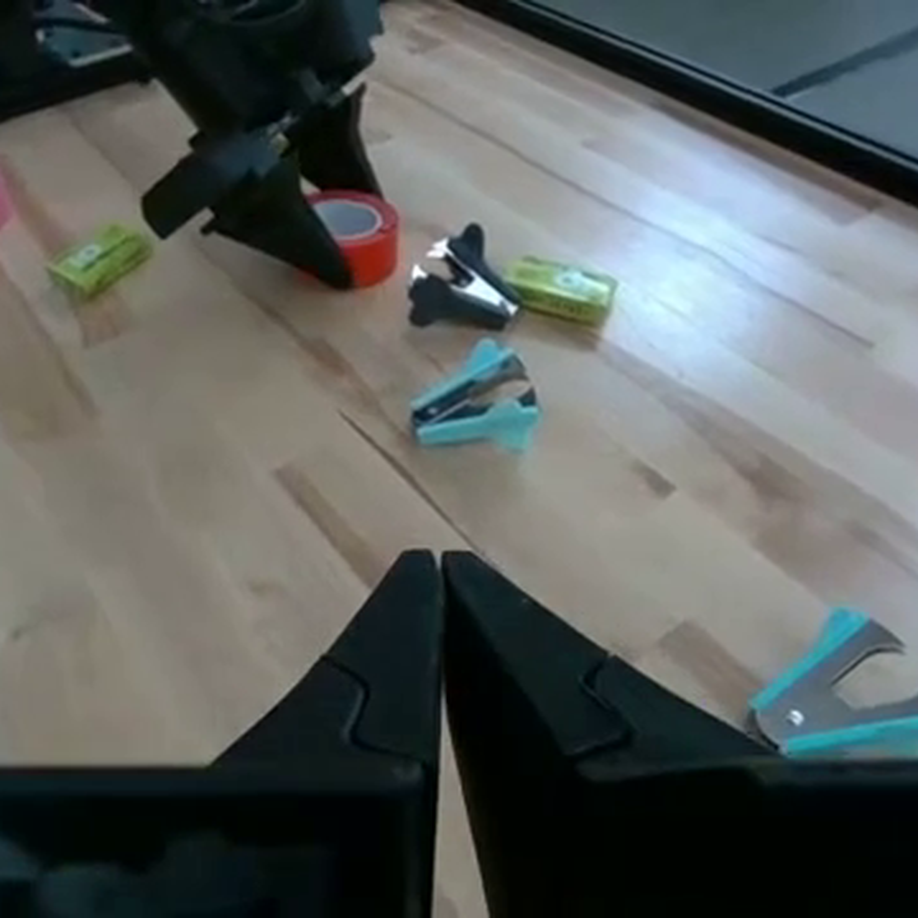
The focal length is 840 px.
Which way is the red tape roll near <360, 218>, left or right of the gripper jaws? left
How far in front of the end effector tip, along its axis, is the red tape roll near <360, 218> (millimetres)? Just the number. 380
